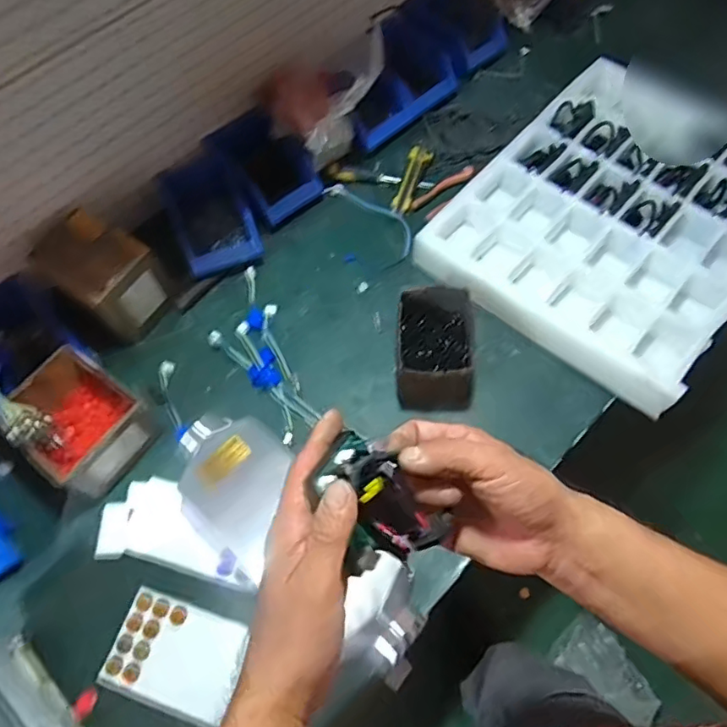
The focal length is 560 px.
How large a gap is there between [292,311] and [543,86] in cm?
64.4

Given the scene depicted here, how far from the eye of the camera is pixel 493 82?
1053 millimetres

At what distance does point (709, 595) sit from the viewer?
34.5 centimetres

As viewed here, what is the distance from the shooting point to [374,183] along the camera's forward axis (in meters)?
0.965

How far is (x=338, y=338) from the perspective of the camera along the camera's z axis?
34.17 inches

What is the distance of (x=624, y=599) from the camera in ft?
1.169

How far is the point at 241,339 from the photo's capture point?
0.851m

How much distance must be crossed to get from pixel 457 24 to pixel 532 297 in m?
0.565

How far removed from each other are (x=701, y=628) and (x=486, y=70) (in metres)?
1.016

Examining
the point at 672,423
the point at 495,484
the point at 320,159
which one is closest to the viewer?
the point at 495,484

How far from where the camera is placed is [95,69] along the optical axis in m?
0.737

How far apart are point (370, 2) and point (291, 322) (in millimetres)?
636

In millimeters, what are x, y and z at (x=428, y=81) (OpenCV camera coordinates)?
(117, -510, 1006)

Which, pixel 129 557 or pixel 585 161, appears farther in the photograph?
pixel 585 161

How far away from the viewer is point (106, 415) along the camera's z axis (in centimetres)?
81.5

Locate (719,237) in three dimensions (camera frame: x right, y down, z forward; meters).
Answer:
(0.531, -0.187, 0.830)

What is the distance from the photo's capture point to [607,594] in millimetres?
361

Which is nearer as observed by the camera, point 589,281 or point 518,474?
point 518,474

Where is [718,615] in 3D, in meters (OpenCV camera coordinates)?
(0.218, 0.154, 0.340)

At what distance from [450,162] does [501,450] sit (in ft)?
2.421

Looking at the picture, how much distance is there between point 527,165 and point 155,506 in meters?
0.803

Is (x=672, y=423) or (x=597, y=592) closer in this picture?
(x=597, y=592)

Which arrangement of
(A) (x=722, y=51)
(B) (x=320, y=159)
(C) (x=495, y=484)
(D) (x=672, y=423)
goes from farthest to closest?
(D) (x=672, y=423) > (A) (x=722, y=51) > (B) (x=320, y=159) > (C) (x=495, y=484)
